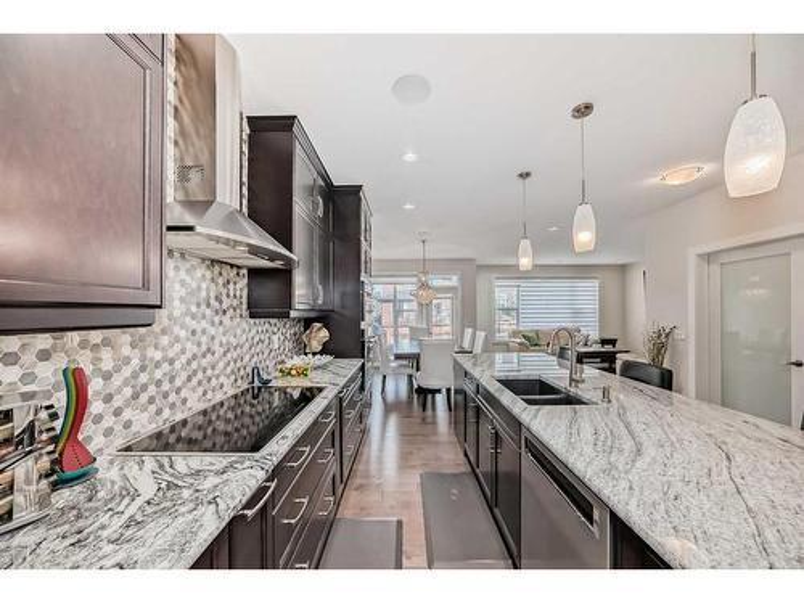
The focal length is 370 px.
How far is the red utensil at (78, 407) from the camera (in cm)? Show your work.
Opposite edges: (69, 367), (78, 470)
Real size ≈ 29.3 cm
Size in pixels = sqrt((78 - 69)^2 + (470 - 367)^2) = 103 px
Depth = focal length * real size / size in pixels = 370 * 29.3 / 103 = 105.3 cm
